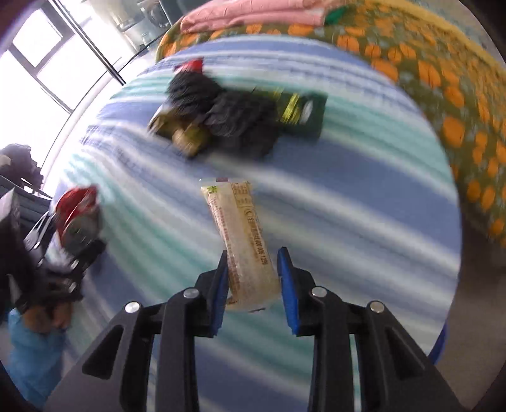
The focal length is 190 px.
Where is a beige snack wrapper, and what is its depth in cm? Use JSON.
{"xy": [253, 282], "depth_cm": 10.0}
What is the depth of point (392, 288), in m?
0.106
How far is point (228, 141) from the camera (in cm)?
14.6
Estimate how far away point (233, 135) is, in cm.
13.6
